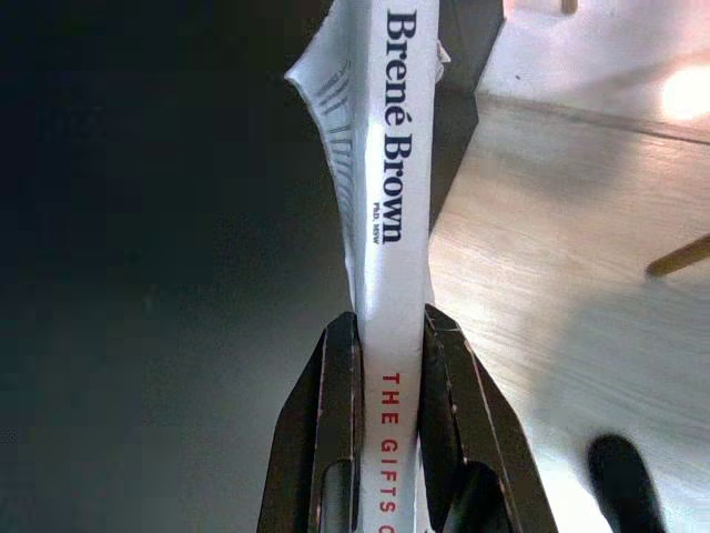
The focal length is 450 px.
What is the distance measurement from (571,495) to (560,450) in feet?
0.182

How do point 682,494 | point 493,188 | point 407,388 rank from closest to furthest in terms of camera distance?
point 407,388
point 682,494
point 493,188

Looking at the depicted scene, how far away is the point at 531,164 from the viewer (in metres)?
0.666

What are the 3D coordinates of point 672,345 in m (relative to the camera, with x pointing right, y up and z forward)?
(0.398, -0.103, 0.564)

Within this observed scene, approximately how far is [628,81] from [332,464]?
2.442 feet

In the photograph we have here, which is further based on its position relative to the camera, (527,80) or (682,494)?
(527,80)

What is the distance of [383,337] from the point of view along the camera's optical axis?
0.084 metres

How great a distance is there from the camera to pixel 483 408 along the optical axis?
72mm

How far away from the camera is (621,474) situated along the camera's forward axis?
55.5cm

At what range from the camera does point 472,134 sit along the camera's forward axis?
703mm

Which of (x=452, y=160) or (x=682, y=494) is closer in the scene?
(x=682, y=494)

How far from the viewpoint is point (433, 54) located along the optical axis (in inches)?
2.85

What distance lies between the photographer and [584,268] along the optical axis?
61.6 centimetres

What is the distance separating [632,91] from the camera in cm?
62.9

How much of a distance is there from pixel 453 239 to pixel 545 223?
0.132 m

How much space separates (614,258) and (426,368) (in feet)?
2.018

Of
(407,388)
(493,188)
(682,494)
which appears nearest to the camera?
(407,388)

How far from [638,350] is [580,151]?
28.3 cm

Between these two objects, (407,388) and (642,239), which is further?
(642,239)

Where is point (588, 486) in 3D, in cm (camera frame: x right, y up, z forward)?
(29.6, -28.4, 57.2)

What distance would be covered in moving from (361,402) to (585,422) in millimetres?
609

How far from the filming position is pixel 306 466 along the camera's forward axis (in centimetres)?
6.6

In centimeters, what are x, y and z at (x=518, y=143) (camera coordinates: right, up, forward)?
(24.3, 18.1, 67.7)
